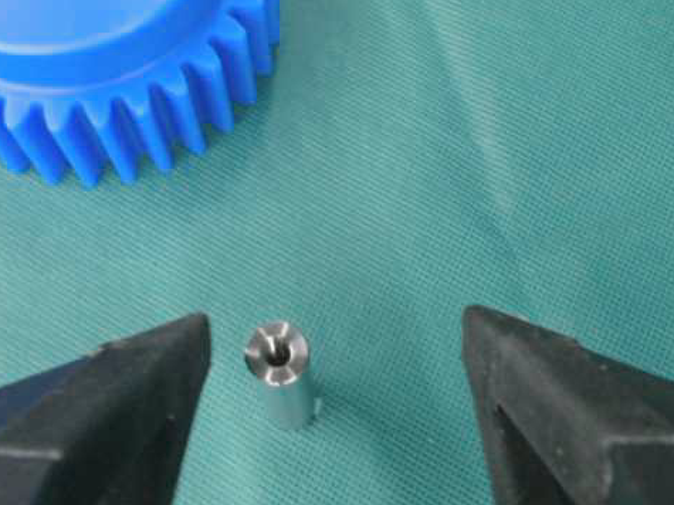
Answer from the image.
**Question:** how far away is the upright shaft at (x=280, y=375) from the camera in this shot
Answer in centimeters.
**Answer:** Depth: 16.1cm.

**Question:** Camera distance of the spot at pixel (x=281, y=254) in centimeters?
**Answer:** The depth is 21.1cm.

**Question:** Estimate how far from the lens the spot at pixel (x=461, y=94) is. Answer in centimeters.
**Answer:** It's 22.4cm away.

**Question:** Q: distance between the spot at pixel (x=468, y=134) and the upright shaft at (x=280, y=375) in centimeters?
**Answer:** Estimated: 8.8cm.

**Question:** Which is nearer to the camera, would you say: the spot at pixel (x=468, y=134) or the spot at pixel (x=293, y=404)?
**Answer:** The spot at pixel (x=293, y=404) is closest.

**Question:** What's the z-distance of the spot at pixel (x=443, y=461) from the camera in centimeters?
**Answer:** The camera is 19.2cm from the spot at pixel (x=443, y=461).

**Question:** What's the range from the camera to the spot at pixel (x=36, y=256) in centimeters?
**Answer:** Maybe 21.1cm.

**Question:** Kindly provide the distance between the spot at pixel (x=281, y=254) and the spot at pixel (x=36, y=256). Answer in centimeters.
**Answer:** They're about 5.6cm apart.

